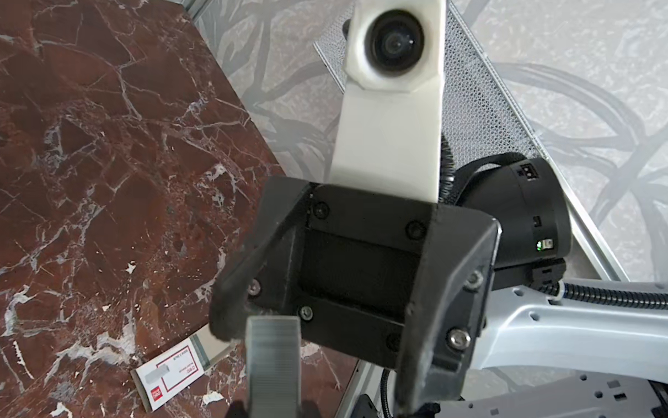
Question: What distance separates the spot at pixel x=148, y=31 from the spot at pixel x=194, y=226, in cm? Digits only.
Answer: 34.1

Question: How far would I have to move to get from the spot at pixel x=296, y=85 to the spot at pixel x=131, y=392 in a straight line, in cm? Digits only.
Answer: 58.6

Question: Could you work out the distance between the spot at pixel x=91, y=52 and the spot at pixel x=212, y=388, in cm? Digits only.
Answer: 43.5

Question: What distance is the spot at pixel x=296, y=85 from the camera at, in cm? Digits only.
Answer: 74.1

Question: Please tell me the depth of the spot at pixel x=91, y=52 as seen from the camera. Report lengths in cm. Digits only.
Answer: 45.7

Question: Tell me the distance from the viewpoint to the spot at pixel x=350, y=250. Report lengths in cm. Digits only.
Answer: 16.9

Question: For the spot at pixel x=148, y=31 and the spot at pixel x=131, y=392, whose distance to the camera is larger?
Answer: spot at pixel x=148, y=31

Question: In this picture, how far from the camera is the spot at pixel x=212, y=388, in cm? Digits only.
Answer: 39.0

